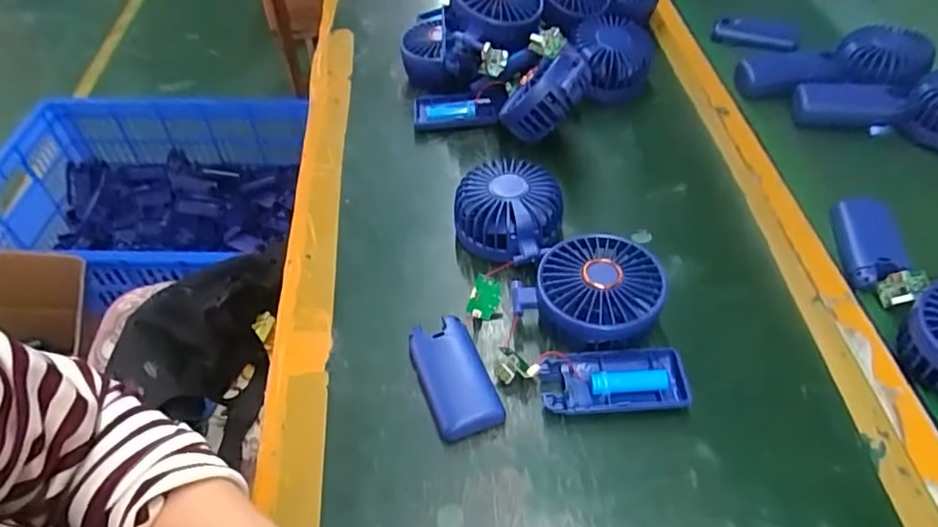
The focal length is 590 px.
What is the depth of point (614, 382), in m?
0.383
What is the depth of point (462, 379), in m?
0.389
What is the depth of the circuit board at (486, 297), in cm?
43.7
